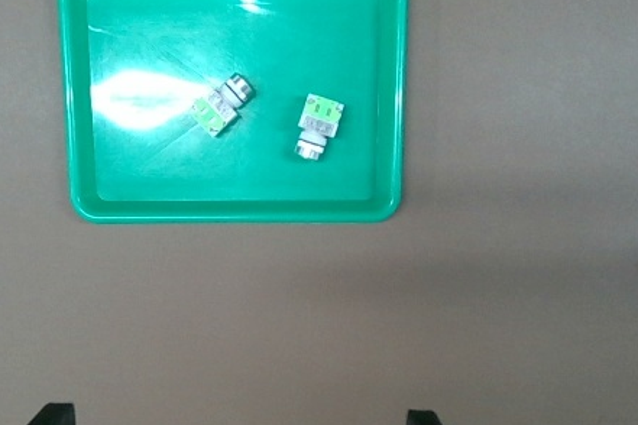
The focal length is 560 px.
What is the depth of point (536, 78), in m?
0.577
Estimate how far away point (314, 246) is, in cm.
60.5
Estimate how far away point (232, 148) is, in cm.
58.7
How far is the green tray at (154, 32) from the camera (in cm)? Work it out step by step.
Actual size ≈ 33.4 cm
Edges: (65, 91), (401, 91)
Size in the image = 401 − 65 = 336 px
Depth = focal length × actual size / size in the image = 560 × 33.4 / 336 = 55.7 cm
